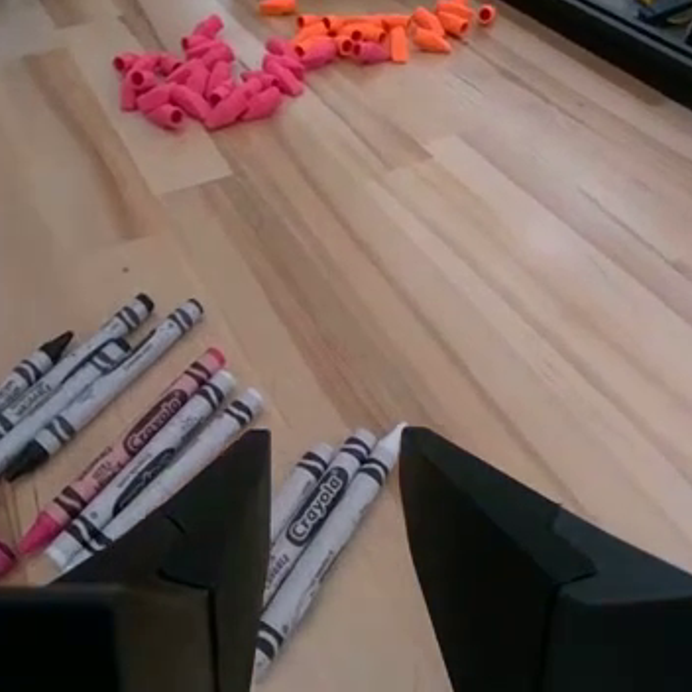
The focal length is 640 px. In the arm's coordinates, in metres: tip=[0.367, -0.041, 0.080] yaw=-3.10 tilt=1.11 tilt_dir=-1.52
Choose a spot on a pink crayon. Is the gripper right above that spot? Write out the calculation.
Pink crayon: at (65, 506)
Going straight down, the gripper lands at: (327, 631)
Offset right in the image: about -0.078 m
Offset up in the image: about 0.034 m
Image right, in the arm's axes = (cos(yaw), sin(yaw)) = (cos(-3.10), sin(-3.10)) = (-0.999, -0.042)
Image up, in the arm's axes = (-sin(yaw), cos(yaw)) = (0.042, -0.999)
Move = offset right * image right + offset up * image up = -0.078 * (-0.999, -0.042) + 0.034 * (0.042, -0.999) = (0.079, -0.031) m
Goal = tip + move = (0.367, -0.041) + (0.079, -0.031) = (0.446, -0.072) m
Length of the move = sqrt(0.079^2 + (-0.031)^2) = 0.085 m
Lined up (within 0.02 m)? 0.085 >= 0.02, so no
